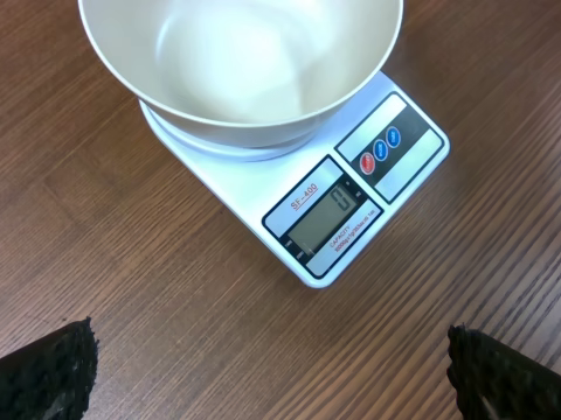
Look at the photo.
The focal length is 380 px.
Query: How far would I have to move to get from the white bowl at pixel [240, 58] to the white scale at pixel [357, 204] in a straight line, in metres? Round it. Tell me briefly.
Result: Roughly 0.13 m.
Query: How far back from the lens is the white scale at pixel [357, 204], in metres? Round it. Tell me briefly.
Result: Looks like 0.26 m.
Query: Pick the farther one: the spot at [348, 336] or the spot at [26, 28]. Answer in a sentence.
Result: My answer is the spot at [26, 28].
